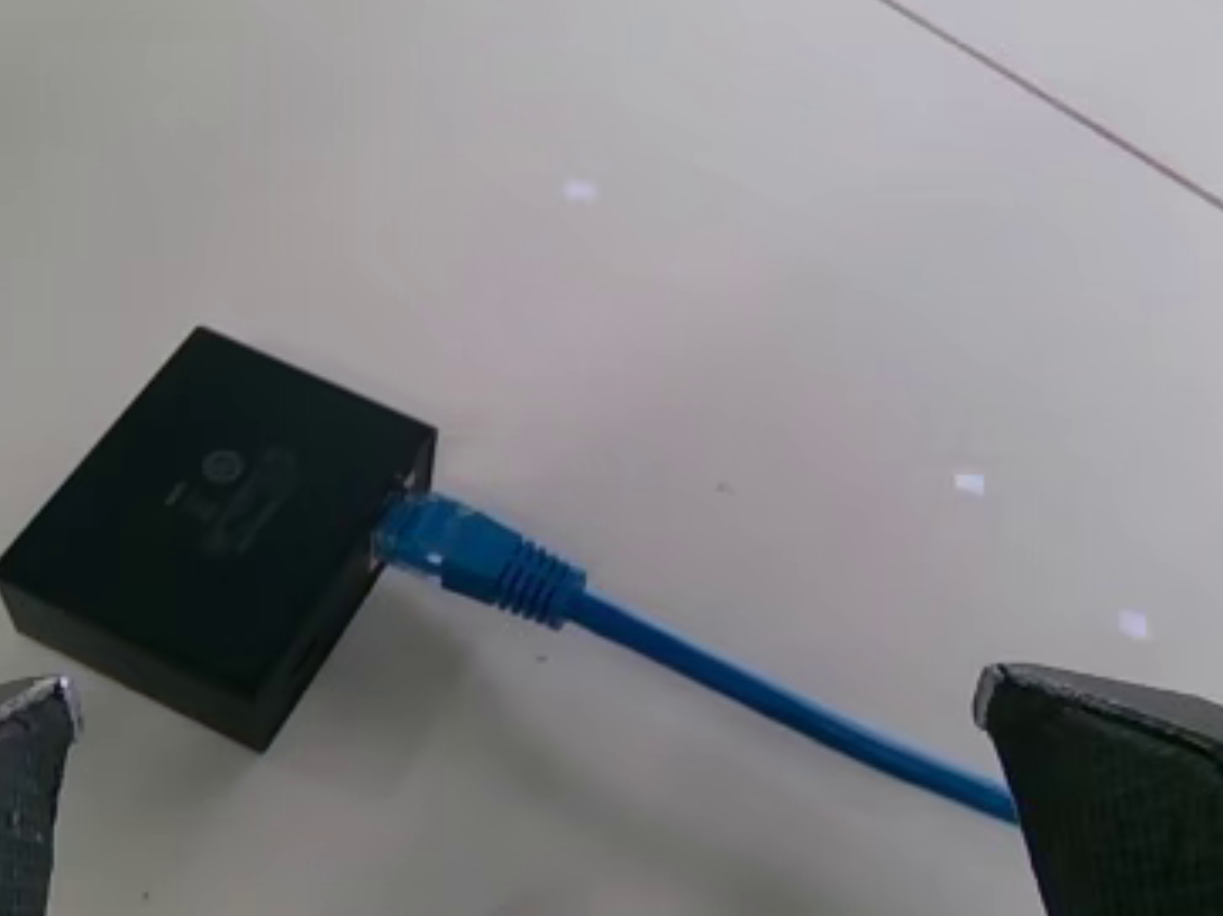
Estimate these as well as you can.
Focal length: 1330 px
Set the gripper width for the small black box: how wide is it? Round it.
It measures about 4 centimeters.
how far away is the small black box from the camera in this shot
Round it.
18 centimeters from the camera.
